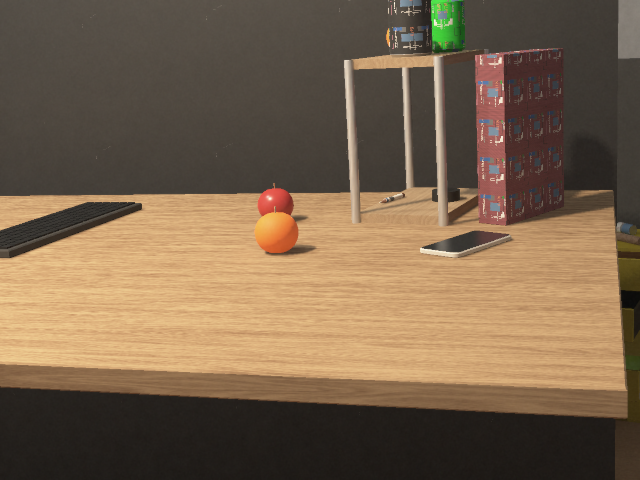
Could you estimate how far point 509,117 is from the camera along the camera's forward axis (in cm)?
162.9

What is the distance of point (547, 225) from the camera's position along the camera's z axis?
1642mm

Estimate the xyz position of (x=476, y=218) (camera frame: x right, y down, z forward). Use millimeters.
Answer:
(274, -38, 1733)

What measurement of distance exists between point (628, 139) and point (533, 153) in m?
1.674

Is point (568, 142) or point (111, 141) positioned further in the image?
point (111, 141)

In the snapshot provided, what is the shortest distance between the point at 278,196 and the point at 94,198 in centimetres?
59.9

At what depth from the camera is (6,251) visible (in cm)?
161.8

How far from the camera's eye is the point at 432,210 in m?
1.743

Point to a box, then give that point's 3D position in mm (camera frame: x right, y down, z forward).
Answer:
(519, 134), at (334, -177, 1657)

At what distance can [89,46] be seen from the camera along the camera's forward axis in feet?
7.859

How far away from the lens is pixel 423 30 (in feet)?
5.510

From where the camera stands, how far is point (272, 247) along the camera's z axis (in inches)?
59.97

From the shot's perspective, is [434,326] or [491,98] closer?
[434,326]

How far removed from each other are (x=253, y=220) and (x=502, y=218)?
0.463 meters

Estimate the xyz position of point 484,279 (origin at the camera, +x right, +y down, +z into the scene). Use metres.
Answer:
(0.220, 0.053, 1.322)

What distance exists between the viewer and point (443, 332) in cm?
110.5

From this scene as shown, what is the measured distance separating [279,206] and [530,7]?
0.755 m

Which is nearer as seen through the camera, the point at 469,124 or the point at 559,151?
the point at 559,151
